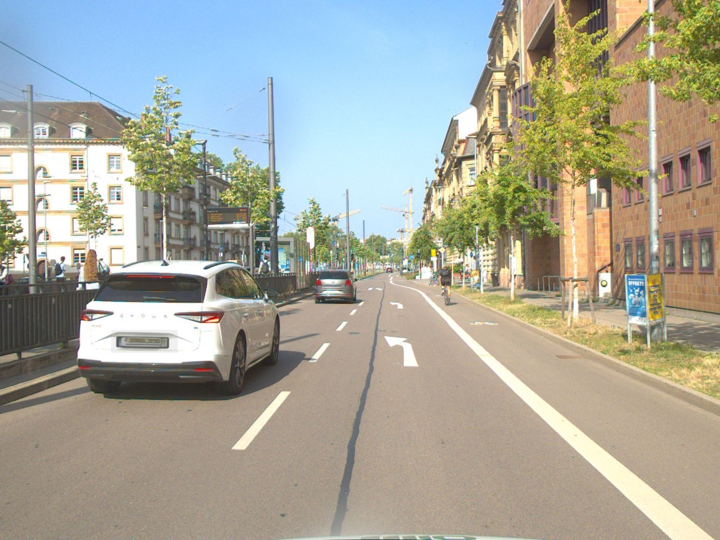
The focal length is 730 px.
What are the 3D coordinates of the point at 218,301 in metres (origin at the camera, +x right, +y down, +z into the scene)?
(-1.63, 0.35, 8.41)

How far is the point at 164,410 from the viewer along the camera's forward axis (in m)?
7.98

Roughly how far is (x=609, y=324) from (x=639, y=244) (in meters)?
6.24

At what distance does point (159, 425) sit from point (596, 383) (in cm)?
592

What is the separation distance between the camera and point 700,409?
26.7 feet

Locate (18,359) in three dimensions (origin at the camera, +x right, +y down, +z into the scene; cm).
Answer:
(-457, 114, 987)

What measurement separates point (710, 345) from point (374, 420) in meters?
7.82

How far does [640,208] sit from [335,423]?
57.0 feet

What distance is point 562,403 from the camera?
855 centimetres

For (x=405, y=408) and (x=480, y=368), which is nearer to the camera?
(x=405, y=408)

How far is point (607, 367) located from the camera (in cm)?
1168

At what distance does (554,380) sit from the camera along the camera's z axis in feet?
33.4

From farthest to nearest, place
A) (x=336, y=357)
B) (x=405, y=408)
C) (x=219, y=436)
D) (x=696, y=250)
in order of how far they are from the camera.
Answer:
(x=696, y=250)
(x=336, y=357)
(x=405, y=408)
(x=219, y=436)

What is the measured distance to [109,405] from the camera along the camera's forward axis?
8298 millimetres

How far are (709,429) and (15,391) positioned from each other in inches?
300

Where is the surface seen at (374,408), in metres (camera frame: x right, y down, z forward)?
(0.16, 1.47, 8.09)

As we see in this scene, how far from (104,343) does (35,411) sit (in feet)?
3.85

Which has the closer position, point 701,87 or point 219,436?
point 219,436

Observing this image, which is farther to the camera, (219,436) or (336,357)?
(336,357)

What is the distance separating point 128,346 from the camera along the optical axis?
7664 mm

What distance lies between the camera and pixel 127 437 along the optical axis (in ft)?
22.5

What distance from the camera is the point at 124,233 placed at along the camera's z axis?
78829 mm

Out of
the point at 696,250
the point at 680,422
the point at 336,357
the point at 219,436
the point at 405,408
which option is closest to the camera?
the point at 219,436
